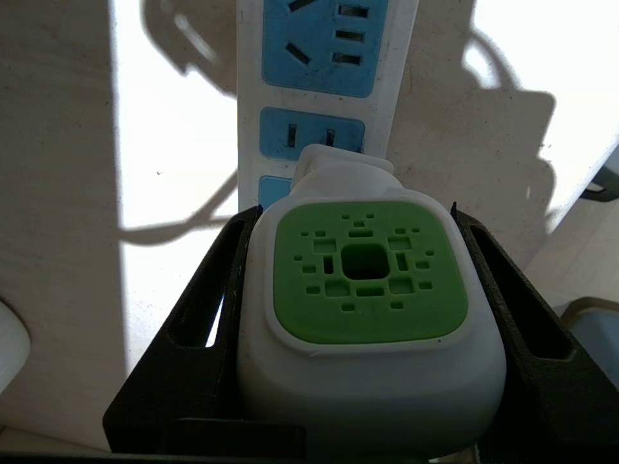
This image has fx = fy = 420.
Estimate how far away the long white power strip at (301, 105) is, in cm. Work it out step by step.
Physical size ≈ 5.5 cm
Opposite edges: (238, 105), (396, 105)
Size in pixels = 396 − 238 = 158 px
Depth = focal length × physical size ÷ size in pixels = 420 × 5.5 ÷ 158 = 14.6 cm
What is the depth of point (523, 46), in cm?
16.0
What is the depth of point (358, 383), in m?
0.068
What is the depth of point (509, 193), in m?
0.193
